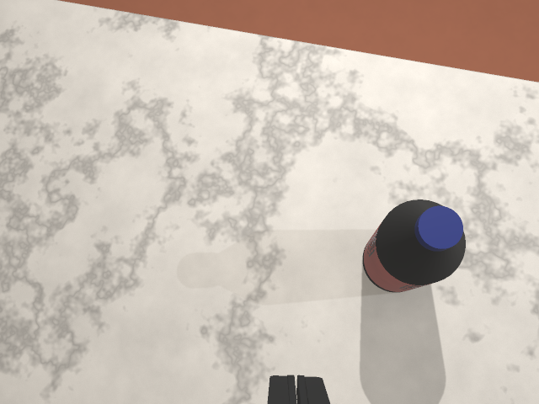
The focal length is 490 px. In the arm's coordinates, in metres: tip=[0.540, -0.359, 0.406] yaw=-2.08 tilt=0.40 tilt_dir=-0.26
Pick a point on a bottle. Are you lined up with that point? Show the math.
Bottle: at (414, 247)
Where the gripper would land: (309, 335)
Gap right in the image ≈ 0.078 m
Gap up in the image ≈ 0.072 m
Image right, in the arm's axes = (cos(yaw), sin(yaw)) = (cos(-2.08), sin(-2.08)) = (-0.487, -0.873)
Image up, in the arm's axes = (-sin(yaw), cos(yaw)) = (0.873, -0.487)
Move = gap right · image right + gap up · image up = 0.078 · (-0.487, -0.873) + 0.072 · (0.873, -0.487) = (0.025, -0.103) m
New position = tip + move = (0.540, -0.359) + (0.025, -0.103) = (0.565, -0.462) m
Distance to move = √(0.025² + (-0.103)²) = 0.106 m
Lined up (within 0.02 m)? 0.106 ≥ 0.02, so no
